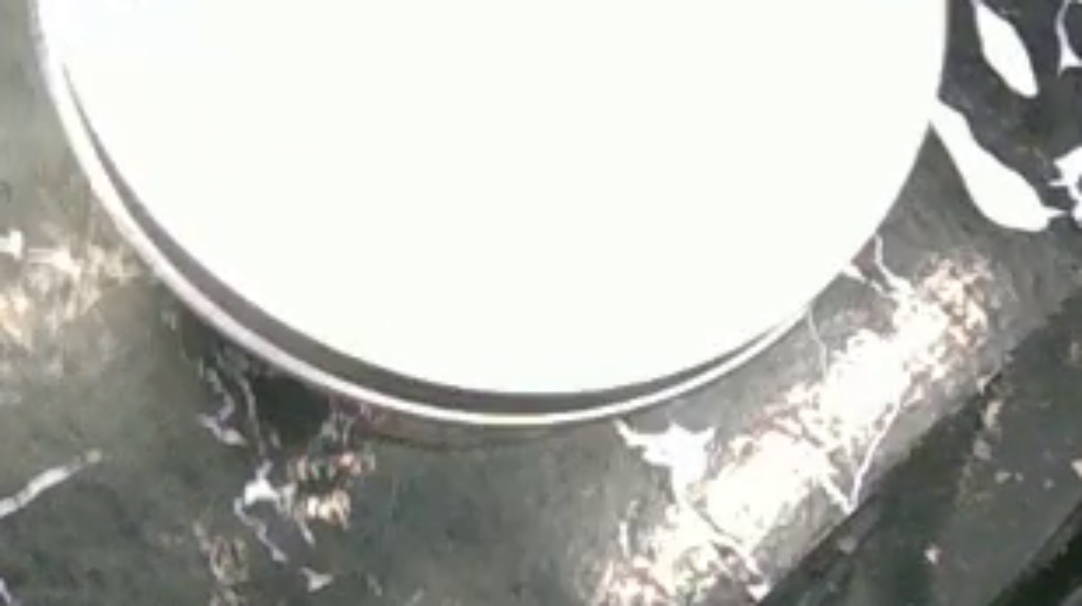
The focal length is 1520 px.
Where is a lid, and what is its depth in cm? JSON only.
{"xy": [477, 5], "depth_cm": 13.4}
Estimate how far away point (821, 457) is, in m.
0.216
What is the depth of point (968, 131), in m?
0.224
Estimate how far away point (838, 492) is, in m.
0.217
